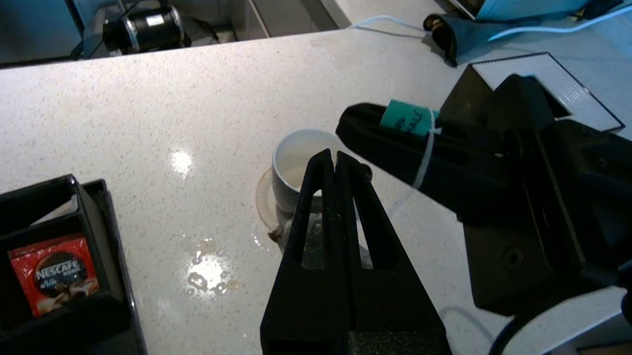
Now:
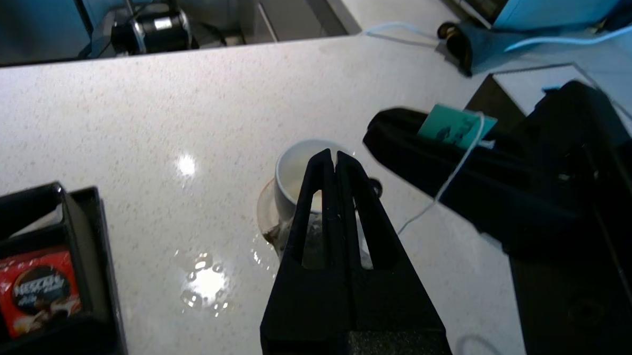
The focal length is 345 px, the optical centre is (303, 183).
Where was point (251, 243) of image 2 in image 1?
[251, 228]
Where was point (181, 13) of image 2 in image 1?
[173, 9]
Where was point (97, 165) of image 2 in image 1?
[102, 159]
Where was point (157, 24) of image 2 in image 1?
[149, 20]
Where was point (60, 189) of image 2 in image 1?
[74, 181]
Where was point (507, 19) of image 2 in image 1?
[489, 10]
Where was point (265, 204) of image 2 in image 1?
[263, 192]
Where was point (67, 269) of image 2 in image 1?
[84, 255]
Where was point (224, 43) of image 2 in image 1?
[215, 38]
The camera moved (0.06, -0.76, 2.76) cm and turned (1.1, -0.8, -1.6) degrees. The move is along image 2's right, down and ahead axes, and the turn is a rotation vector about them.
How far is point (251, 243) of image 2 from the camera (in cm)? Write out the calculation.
Match in image 1: (251, 228)
Lens distortion: small
With the camera's turn undone = (251, 228) rotated by (-1.1, 0.8, 1.6) degrees = (254, 233)
Shift in y = 233 − 243 = -10 px
Pixels from centre = 233 − 183 = 50 px
Depth = (focal length × move down − pixels from centre × move ahead) ÷ shift = (345 × (-0.76) − 50 × 2.76) ÷ (-10) = (-262.2 − 138) ÷ (-10) = -400.2 ÷ (-10) = 40.0 cm
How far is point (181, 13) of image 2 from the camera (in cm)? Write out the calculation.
Match in image 1: (173, 9)
Lens distortion: small
With the camera's turn undone = (173, 9) rotated by (-1.1, 0.8, 1.6) degrees = (184, 15)
Shift in x = 184 − 181 = 3 px, too small to triangulate
Depth ≈ 118.6 cm
